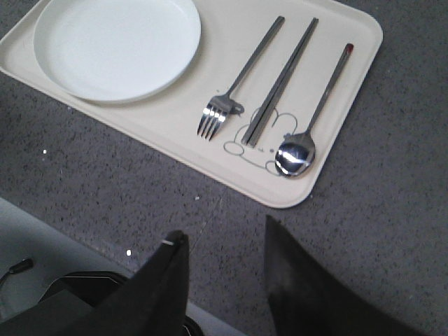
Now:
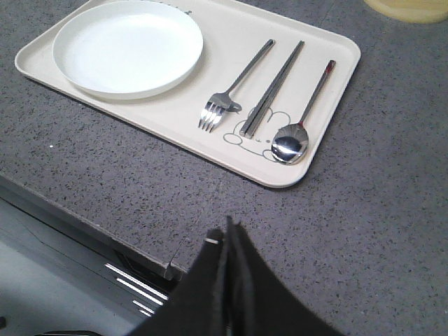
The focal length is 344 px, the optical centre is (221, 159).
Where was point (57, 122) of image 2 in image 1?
[46, 130]
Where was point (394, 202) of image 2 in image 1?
[403, 222]
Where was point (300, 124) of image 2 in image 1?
[307, 133]
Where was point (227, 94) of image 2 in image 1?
[228, 95]
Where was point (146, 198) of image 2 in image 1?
[144, 218]
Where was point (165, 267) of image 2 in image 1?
hidden
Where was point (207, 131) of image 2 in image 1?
[207, 139]
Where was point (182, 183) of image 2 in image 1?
[180, 200]
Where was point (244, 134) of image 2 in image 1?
[246, 144]
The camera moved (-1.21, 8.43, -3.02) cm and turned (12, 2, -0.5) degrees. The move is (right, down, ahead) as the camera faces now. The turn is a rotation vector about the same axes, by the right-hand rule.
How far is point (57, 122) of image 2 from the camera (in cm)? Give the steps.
Match in image 1: (46, 130)
Lens distortion: small
Without the rotation = (46, 130) rotated by (-12, -2, 0.5) degrees = (30, 201)
Disparity in y = 201 − 122 = 79 px
Pixels from centre = 201 − 159 = 42 px
Depth = (focal length × move down − pixels from centre × move ahead) / disparity = (344 × 8.43 − 42 × (-3.02)) / 79 = (2899.92 − (-126.84)) / 79 = 3026.76 / 79 = 38.3 cm
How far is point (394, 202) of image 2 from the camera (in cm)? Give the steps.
Match in image 1: (403, 222)
Lens distortion: small
Without the rotation = (403, 222) rotated by (-12, -2, 0.5) degrees = (398, 300)
Disparity in y = 300 − 202 = 98 px
Pixels from centre = 300 − 159 = 141 px
Depth = (focal length × move down − pixels from centre × move ahead) / disparity = (344 × 8.43 − 141 × (-3.02)) / 98 = (2899.92 − (-425.82)) / 98 = 3325.74 / 98 = 33.9 cm
